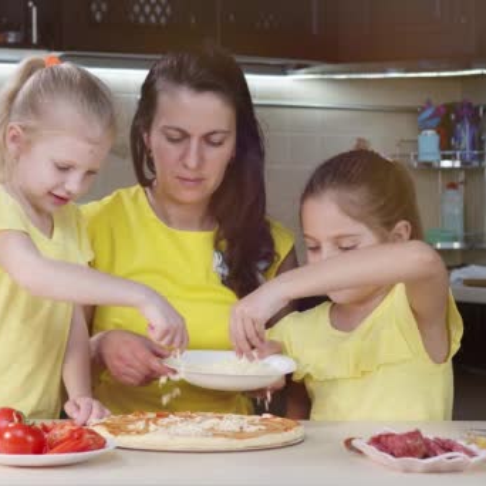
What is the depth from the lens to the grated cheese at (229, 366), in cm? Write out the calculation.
Edges: (181, 365), (276, 370)
Real size across the line of sight ≈ 15.3 cm
Apparent size = √((276 − 181)² + (370 − 365)²) = 95 px
Focal length ≈ 1280 px
Depth = focal length × real size / apparent size = 1280 × 15.3 / 95 = 206.1 cm
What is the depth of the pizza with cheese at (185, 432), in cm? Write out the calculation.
Edges: (97, 431), (305, 431)
Real size across the line of sight ≈ 28.1 cm
Apparent size = 305 − 97 = 208 px
Depth = focal length × real size / apparent size = 1280 × 28.1 / 208 = 172.9 cm
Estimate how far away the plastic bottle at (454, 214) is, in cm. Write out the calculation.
Edges: (454, 181), (454, 240)
Real size across the line of sight ≈ 21.6 cm
Apparent size = 240 − 181 = 59 px
Depth = focal length × real size / apparent size = 1280 × 21.6 / 59 = 468.6 cm
